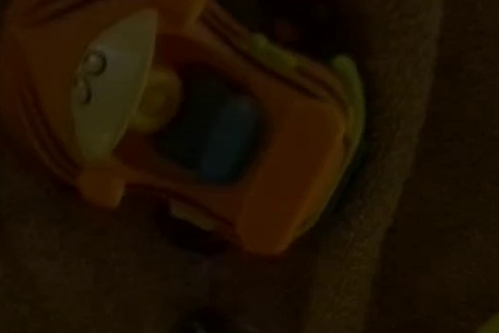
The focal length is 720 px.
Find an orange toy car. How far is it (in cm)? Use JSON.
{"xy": [279, 169], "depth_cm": 21.1}
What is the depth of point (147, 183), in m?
0.222
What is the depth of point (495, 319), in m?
0.248
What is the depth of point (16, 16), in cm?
21.1
